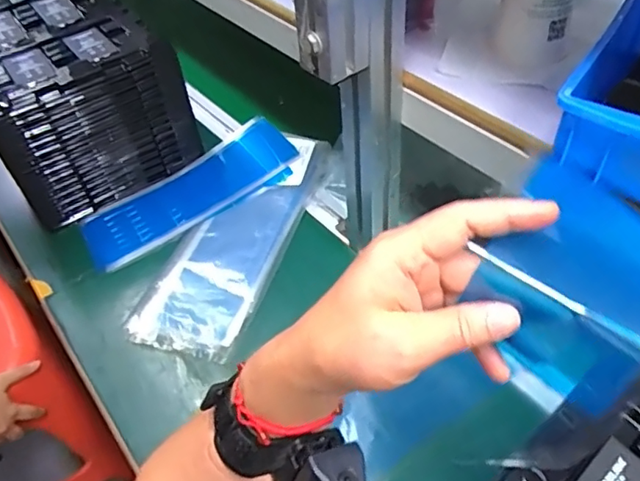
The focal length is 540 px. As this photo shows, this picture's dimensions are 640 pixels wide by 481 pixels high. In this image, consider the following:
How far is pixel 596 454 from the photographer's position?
327 millimetres

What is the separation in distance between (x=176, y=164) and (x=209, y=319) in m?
0.25

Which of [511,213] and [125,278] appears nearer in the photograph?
[511,213]

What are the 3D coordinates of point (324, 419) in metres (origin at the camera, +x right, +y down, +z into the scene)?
(0.003, 0.103, 0.323)

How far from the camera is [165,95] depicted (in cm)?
65.1

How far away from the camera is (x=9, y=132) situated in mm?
558

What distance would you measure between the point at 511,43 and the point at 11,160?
524mm

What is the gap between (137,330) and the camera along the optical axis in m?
0.56

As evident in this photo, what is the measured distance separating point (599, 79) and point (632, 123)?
6.74 inches

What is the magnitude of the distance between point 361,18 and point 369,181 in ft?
0.60

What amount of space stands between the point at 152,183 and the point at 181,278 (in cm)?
17.8

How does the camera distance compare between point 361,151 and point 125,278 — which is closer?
point 361,151

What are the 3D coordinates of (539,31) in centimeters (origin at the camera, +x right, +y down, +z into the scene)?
(18.1, -17.2, 42.1)

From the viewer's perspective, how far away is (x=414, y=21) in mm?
473

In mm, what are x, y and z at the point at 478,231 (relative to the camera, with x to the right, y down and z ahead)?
(74, -5, 249)

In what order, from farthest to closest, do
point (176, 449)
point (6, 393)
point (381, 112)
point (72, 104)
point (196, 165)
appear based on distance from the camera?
1. point (6, 393)
2. point (196, 165)
3. point (72, 104)
4. point (381, 112)
5. point (176, 449)

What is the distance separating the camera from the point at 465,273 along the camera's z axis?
266mm

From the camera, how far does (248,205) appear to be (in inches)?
25.66

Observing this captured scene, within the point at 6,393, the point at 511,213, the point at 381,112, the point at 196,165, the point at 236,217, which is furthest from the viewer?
the point at 6,393

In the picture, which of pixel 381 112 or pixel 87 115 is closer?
pixel 381 112

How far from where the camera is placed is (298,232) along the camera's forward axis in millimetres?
652

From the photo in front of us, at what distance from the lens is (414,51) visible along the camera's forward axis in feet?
1.55

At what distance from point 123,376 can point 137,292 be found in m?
0.10
